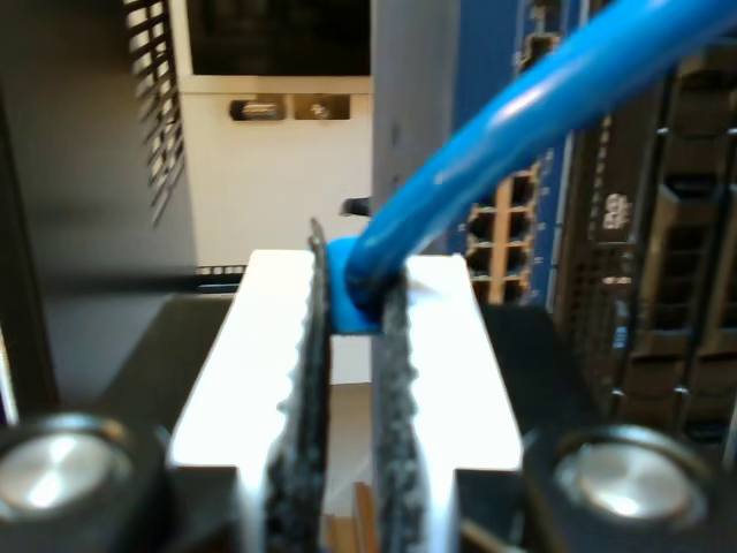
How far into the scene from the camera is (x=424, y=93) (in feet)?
0.999

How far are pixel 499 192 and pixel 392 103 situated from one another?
15.1cm

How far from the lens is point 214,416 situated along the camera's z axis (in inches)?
2.85

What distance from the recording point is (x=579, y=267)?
280mm

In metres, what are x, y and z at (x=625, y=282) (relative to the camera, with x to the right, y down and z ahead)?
(0.100, 0.004, 0.282)

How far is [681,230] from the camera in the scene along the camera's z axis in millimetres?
274

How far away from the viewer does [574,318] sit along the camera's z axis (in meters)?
0.289

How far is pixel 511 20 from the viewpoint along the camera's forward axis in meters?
0.242

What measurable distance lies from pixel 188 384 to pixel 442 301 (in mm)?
36

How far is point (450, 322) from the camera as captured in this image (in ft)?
0.298

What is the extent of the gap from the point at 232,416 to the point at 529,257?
0.222 metres

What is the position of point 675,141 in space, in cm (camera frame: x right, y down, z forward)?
(10.9, -4.8, 25.8)

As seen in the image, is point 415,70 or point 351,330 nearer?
point 351,330

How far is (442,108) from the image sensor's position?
269 millimetres

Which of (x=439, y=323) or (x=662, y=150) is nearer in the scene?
(x=439, y=323)

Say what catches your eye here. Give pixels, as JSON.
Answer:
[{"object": "cable", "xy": [484, 144]}]

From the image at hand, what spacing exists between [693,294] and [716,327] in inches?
0.84
